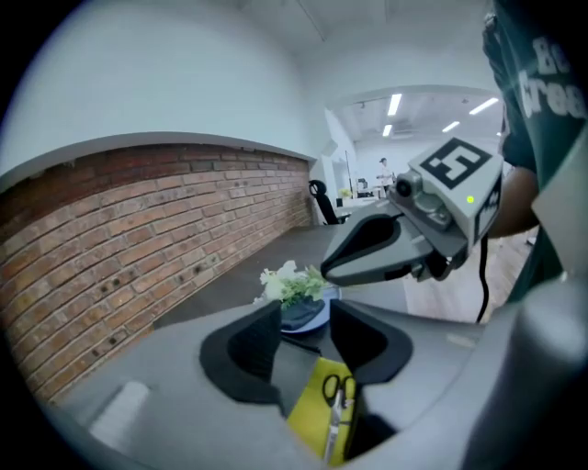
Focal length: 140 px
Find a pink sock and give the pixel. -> not in frame
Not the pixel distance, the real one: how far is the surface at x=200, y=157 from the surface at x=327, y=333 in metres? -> 0.905 meters
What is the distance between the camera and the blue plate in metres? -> 0.322 meters
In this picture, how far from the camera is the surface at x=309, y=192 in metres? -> 1.652 meters
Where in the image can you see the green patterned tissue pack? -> not in this picture
